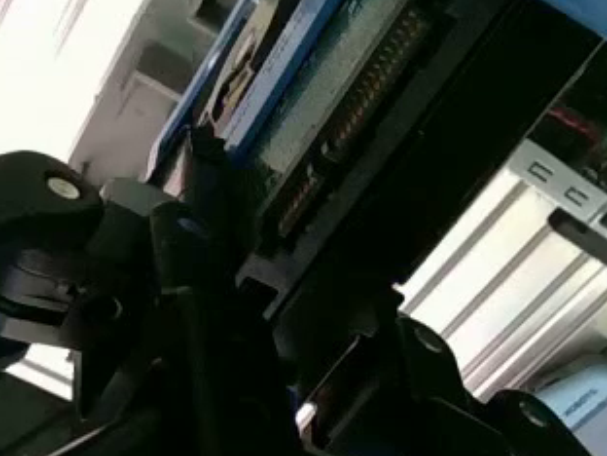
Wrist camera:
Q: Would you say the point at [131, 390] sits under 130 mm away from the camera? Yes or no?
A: Yes.
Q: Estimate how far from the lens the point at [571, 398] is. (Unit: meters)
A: I'd estimate 0.611 m.
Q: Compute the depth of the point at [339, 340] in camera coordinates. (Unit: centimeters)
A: Roughly 12.9 cm from the viewpoint.
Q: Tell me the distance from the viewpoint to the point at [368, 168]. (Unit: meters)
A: About 0.117 m.
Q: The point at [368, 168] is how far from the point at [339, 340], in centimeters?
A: Somewhere around 3.0 cm.
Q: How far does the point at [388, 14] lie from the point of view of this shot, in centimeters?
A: That's 12.0 cm.
